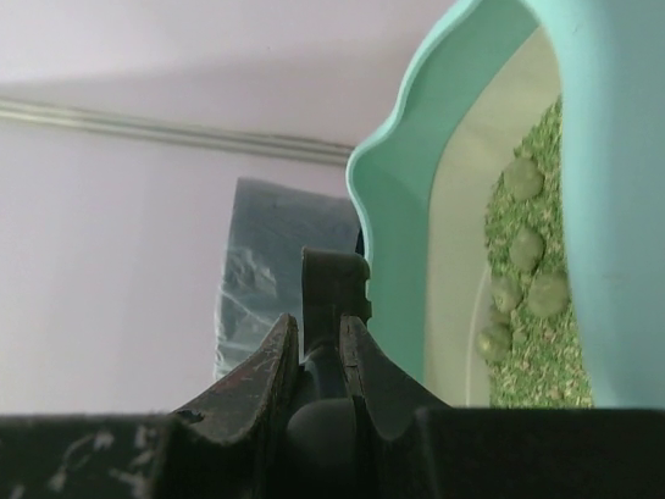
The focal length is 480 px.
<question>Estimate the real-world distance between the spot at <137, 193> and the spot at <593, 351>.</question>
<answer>About 891 millimetres</answer>
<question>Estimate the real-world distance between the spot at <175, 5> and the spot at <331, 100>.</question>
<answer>About 294 millimetres</answer>
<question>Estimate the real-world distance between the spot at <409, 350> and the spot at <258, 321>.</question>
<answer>About 136 millimetres</answer>
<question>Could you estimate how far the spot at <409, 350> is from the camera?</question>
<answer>About 417 millimetres</answer>
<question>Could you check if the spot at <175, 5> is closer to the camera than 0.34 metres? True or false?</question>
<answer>False</answer>
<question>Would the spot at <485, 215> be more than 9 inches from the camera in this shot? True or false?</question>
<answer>True</answer>
